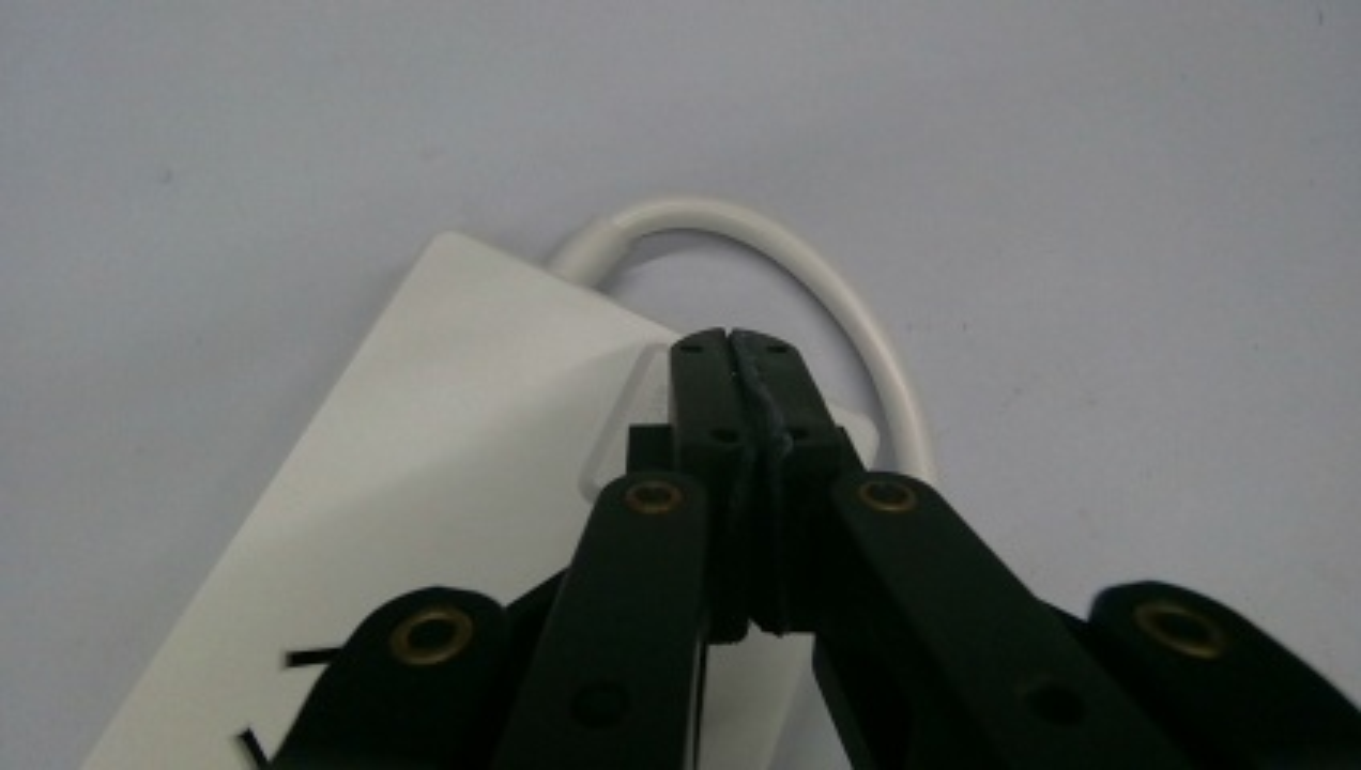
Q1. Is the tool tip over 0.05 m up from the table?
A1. No

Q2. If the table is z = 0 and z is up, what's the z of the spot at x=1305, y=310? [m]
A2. Roughly 0.000 m

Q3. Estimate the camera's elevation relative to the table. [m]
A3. Roughly 0.133 m

